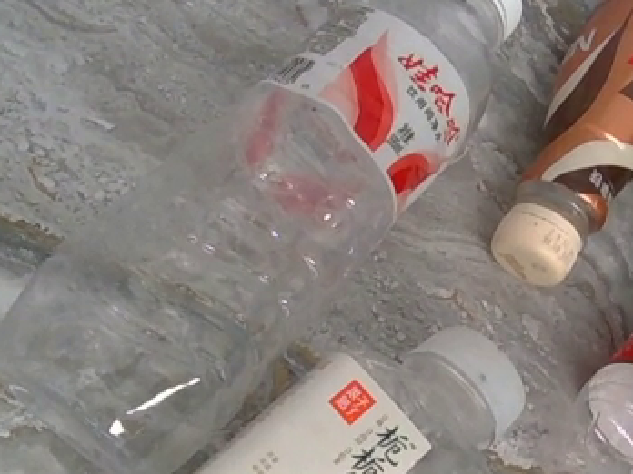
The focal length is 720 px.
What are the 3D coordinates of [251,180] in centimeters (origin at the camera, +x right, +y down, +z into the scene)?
(-1.7, -1.5, 19.7)

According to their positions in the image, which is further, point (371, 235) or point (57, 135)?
point (57, 135)

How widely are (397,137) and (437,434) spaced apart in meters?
0.090

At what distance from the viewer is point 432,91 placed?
22.5 cm

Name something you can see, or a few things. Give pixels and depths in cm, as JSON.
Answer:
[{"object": "red-white label", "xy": [370, 98], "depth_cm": 21.6}, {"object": "brown bottle", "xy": [632, 69], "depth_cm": 27.3}]

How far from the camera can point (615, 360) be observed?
247 mm

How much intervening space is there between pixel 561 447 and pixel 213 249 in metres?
0.163

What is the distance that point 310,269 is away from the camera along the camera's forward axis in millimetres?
198

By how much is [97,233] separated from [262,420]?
66 mm

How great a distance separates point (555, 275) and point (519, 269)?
0.016 m

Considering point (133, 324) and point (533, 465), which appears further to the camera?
point (533, 465)

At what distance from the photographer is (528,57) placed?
33.1cm

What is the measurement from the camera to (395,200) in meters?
0.218

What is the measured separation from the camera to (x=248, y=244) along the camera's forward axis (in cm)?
19.1

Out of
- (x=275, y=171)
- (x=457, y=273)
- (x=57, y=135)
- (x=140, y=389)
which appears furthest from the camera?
(x=457, y=273)

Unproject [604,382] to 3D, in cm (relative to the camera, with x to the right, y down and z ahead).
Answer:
(10.2, 5.1, 24.2)

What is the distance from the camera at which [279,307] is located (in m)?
0.192

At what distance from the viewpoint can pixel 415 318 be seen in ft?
0.875
